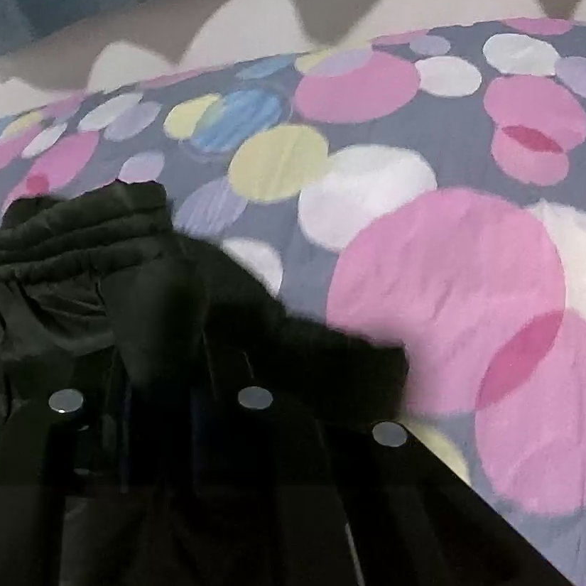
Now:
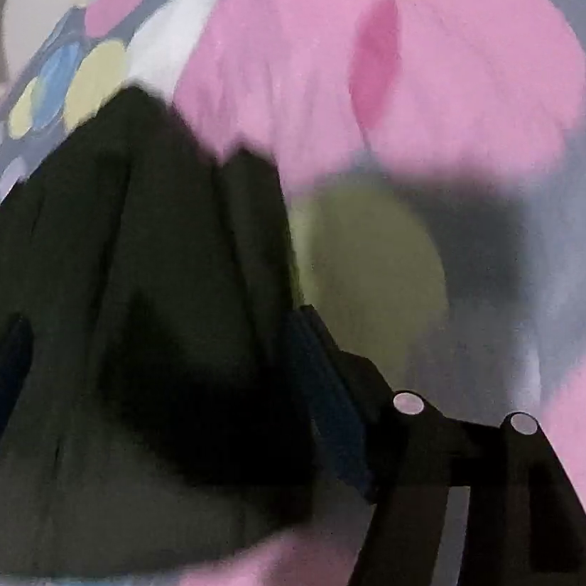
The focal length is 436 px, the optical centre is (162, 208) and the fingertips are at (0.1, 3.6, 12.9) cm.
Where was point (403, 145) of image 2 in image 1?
[494, 441]
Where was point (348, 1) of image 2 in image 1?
[533, 292]
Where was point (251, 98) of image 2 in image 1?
[420, 303]
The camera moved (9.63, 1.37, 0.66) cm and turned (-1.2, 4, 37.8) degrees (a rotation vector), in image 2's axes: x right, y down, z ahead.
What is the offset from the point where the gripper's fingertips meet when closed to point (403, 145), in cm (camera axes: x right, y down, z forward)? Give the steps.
In image 1: (494, 441)
Lens distortion: too large to triangulate
Estimated depth ≈ 16.0 cm
Right of the camera ≈ 10.1 cm
Down from the camera ≈ -2.6 cm
From the fingertips = (right, down, depth) - fingertips = (10.1, -2.6, 16.0) - (0.1, 3.6, 12.9) = (10.0, -6.2, 3.1) cm
Between the fingers? no
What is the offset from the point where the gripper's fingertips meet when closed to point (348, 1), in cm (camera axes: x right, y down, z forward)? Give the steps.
In image 1: (533, 292)
Lens distortion: too large to triangulate
Estimated depth ≈ 20.2 cm
Right of the camera ≈ 10.1 cm
Down from the camera ≈ -11.2 cm
From the fingertips = (right, down, depth) - fingertips = (10.1, -11.2, 20.2) - (0.1, 3.6, 12.9) = (10.0, -14.8, 7.3) cm
Between the fingers? no
